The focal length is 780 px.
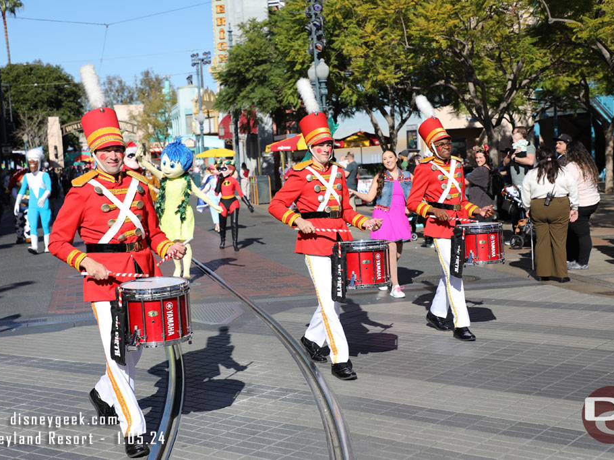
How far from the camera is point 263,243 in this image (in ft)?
58.4

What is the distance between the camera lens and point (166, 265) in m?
14.3

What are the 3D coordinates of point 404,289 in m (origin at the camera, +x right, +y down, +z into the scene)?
(1.33, 0.81, 10.71)

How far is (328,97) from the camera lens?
33.7 metres

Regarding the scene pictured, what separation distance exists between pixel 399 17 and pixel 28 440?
2089 centimetres

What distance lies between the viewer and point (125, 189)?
5076 mm

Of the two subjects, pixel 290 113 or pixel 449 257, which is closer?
pixel 449 257

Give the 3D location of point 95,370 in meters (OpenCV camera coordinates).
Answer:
(-1.88, 1.24, 6.94)

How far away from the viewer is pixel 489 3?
20.3 metres

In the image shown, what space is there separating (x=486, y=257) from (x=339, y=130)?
43.9m

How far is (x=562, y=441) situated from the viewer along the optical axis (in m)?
4.73

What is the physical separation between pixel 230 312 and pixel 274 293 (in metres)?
1.35

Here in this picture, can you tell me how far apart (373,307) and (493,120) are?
35820 millimetres

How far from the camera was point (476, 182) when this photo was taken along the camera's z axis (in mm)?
14210

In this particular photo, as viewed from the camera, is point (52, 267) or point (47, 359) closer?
point (47, 359)

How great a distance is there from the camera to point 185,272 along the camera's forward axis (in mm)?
11890

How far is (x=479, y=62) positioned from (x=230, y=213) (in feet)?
53.1

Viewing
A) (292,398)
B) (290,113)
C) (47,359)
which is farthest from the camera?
(290,113)

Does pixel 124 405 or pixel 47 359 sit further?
pixel 47 359

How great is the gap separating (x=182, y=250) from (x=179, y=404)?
1377 mm

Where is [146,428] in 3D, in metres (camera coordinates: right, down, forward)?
(-1.08, 1.34, 5.30)

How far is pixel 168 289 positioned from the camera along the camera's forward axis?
4.62 m

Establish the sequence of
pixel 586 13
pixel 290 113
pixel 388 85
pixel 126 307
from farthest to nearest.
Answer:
1. pixel 290 113
2. pixel 388 85
3. pixel 586 13
4. pixel 126 307
